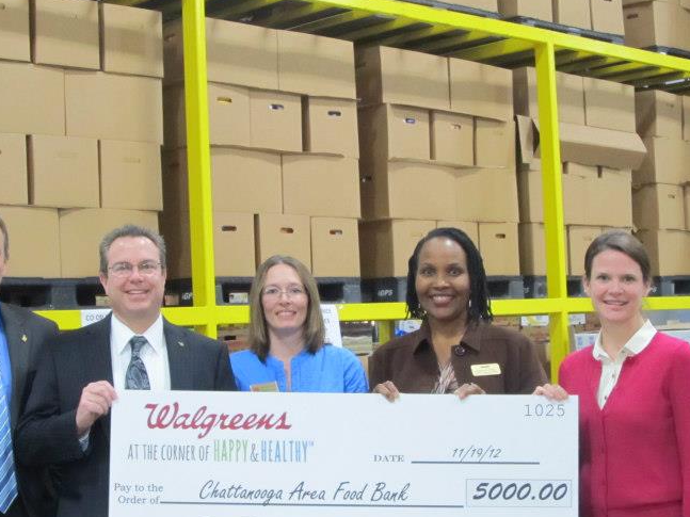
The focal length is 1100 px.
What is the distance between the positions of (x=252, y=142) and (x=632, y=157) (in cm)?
305

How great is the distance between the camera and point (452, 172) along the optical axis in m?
6.29

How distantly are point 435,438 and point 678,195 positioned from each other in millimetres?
5232

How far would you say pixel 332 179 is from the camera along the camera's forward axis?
18.4 feet

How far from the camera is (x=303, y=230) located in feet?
18.0

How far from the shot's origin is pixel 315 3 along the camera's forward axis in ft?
18.7

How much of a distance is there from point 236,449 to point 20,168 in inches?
80.3

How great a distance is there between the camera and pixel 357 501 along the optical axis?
3.01m

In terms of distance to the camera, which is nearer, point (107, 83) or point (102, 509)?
point (102, 509)

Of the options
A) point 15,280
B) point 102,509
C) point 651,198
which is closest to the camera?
point 102,509

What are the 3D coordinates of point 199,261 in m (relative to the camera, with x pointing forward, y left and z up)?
(5.03, 0.67, -0.01)

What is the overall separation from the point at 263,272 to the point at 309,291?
16cm

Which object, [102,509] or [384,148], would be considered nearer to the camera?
[102,509]

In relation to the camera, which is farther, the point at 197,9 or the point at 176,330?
the point at 197,9

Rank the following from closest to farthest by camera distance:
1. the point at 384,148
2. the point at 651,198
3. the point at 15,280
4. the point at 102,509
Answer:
the point at 102,509 < the point at 15,280 < the point at 384,148 < the point at 651,198

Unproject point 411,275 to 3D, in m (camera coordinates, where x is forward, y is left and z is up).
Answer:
(3.31, -0.20, -0.05)

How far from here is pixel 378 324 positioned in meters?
6.51

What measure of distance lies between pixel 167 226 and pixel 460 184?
1.79m

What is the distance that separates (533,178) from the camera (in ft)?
22.2

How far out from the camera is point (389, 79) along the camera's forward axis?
601cm

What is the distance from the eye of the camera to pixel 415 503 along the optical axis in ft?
9.90

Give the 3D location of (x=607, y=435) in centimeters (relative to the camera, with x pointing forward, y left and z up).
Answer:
(307, -73, -49)

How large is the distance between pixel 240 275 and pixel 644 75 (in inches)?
157
